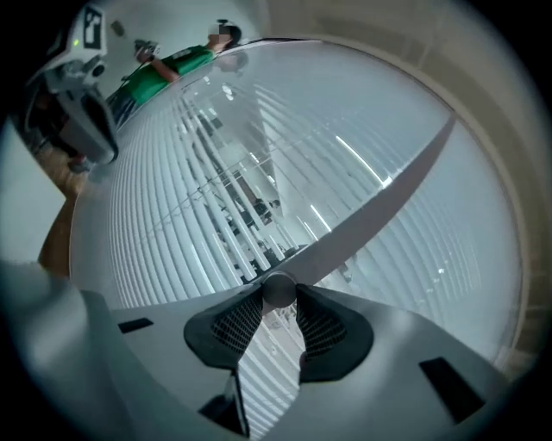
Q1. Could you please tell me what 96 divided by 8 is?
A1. 12

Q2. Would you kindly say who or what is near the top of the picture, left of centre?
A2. A person in a green shirt

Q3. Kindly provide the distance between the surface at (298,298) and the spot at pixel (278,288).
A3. The Euclidean distance from the surface at (298,298) to the spot at pixel (278,288) measures 2.0 centimeters.

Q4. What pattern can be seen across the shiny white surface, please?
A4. Pale stripes

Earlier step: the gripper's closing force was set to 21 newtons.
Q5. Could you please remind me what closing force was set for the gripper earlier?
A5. 21 newtons

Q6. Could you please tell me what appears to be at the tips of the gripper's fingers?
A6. A grey object with a round end

